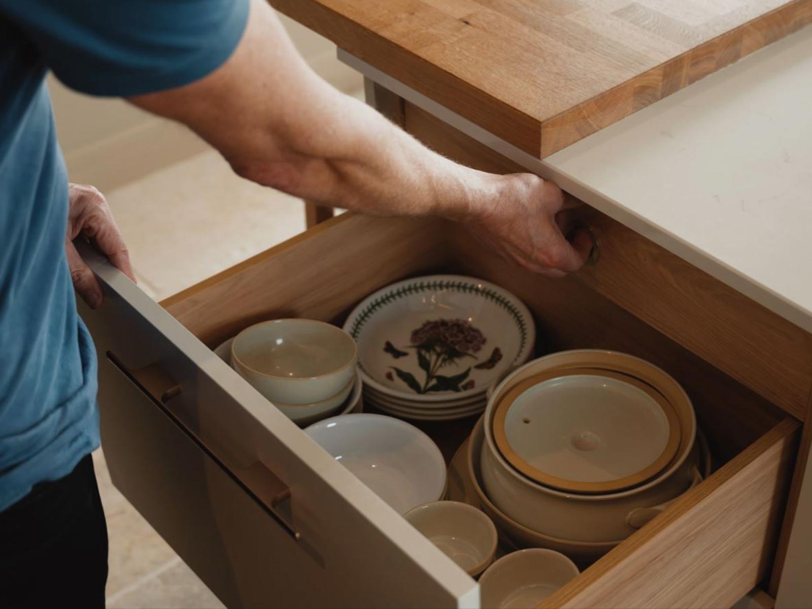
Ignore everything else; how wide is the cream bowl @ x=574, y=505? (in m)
Close to 0.22 m.
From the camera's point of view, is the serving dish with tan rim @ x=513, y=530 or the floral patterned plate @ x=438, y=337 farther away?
The floral patterned plate is the farther one.
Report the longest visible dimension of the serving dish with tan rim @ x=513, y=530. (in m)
Estimated 0.28 m.
